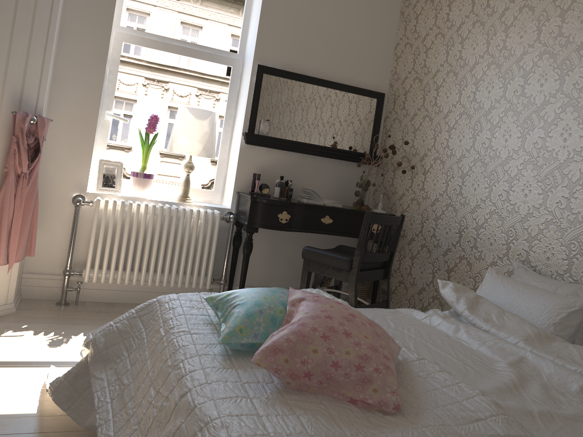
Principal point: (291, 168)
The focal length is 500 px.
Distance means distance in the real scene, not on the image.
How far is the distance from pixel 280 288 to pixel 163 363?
1.36 feet

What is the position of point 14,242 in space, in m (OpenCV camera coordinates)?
(-1.49, 0.40, 2.70)

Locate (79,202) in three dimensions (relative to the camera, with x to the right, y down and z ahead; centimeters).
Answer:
(-129, 21, 307)

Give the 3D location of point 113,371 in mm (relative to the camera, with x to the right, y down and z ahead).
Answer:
(-572, 653, 1609)

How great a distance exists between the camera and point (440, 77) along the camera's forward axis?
3.37 meters

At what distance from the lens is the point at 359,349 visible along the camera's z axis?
1.20m

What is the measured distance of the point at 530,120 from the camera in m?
2.62

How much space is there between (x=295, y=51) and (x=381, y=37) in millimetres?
743

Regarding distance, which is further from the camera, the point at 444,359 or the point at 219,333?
the point at 444,359

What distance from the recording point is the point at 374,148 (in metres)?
3.56

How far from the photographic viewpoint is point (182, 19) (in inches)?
143

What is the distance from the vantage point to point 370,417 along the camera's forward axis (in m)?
1.10

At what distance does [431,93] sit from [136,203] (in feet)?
6.85

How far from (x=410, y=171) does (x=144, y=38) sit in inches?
82.0

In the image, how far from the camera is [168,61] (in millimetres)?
3588

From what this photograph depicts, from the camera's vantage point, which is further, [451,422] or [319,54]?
[319,54]

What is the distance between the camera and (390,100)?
392 cm

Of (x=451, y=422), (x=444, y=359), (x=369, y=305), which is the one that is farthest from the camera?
(x=369, y=305)

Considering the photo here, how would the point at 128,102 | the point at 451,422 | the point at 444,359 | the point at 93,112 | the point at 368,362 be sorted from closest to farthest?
the point at 451,422 < the point at 368,362 < the point at 444,359 < the point at 93,112 < the point at 128,102

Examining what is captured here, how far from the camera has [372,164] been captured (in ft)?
11.8

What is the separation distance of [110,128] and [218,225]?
3.32ft

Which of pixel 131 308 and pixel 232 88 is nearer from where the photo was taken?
pixel 131 308

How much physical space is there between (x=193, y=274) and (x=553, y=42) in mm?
2508
